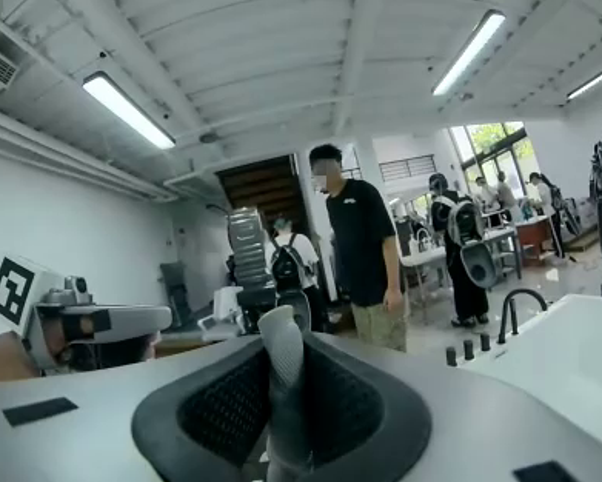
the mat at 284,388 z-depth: 0.09 m
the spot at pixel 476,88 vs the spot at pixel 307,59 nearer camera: the spot at pixel 307,59
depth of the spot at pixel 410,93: 2.56 m
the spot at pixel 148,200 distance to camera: 3.49 m
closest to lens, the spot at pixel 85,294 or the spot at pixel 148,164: the spot at pixel 85,294
